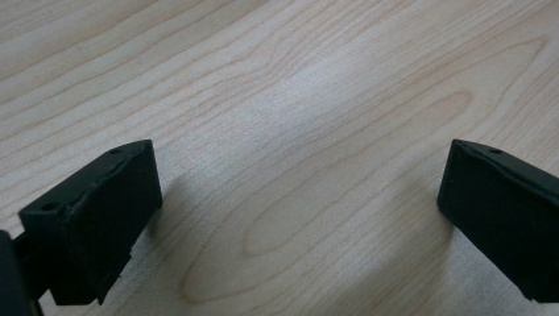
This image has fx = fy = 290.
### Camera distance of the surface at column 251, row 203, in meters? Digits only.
0.10

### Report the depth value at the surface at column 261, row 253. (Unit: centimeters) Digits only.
9

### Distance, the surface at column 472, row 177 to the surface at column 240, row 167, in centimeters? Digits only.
7

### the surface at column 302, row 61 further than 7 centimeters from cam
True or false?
true

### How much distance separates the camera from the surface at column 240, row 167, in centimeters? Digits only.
10

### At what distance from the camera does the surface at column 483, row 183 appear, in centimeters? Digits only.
7

